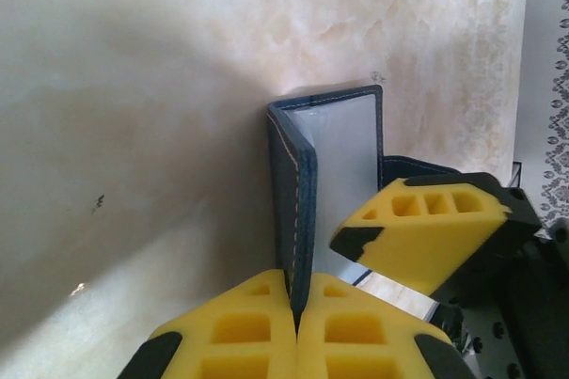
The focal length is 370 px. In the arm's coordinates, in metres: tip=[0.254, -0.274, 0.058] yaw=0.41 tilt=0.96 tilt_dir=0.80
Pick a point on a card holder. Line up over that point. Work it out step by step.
Card holder: pixel (329, 164)
Spot straight below the gripper: (190, 251)
Offset right in the picture ~ 0.073 m
Offset up in the picture ~ 0.021 m
Picture right, in the arm's axes = (cos(yaw), sin(yaw)) = (cos(0.41), sin(0.41)) = (0.917, 0.399)
Picture up, in the arm's axes = (-sin(yaw), cos(yaw)) = (-0.399, 0.917)
Move = offset right * picture right + offset up * picture up = 0.073 * (0.917, 0.399) + 0.021 * (-0.399, 0.917) = (0.059, 0.048) m
New position = tip + move = (0.254, -0.274) + (0.059, 0.048) = (0.313, -0.226) m
Length of the move = sqrt(0.059**2 + 0.048**2) = 0.076 m
Lined up before the move (within 0.02 m)? 0.076 >= 0.02, so no
